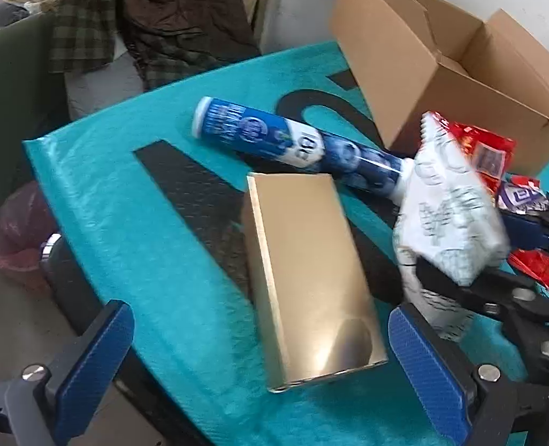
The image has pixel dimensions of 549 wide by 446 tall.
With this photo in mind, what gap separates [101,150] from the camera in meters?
0.176

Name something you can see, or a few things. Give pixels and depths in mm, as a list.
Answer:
- gold box (308, 266): 138 mm
- teal mat (180, 276): 155 mm
- blue tube (287, 145): 191 mm
- bin (19, 233): 624 mm

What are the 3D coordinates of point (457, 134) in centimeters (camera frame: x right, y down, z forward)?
(13.6, -6.4, 21.1)

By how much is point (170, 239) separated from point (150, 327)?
0.047m

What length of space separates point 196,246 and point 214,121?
7.5 centimetres

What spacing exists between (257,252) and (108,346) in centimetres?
7.7

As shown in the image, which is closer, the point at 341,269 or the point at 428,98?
the point at 341,269

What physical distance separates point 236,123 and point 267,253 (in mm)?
88

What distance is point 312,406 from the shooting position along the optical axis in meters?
0.139

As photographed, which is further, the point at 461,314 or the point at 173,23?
the point at 173,23

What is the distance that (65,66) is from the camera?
1.504 feet

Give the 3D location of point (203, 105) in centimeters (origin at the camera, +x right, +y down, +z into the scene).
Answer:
(-4.2, -7.1, 18.6)

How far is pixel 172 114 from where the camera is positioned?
0.686 feet

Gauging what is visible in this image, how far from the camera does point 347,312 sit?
0.428 ft

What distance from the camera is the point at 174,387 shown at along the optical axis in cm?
12.6

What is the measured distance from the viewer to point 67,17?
0.411 m

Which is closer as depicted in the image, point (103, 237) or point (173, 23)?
point (103, 237)

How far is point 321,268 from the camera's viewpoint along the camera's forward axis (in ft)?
0.456
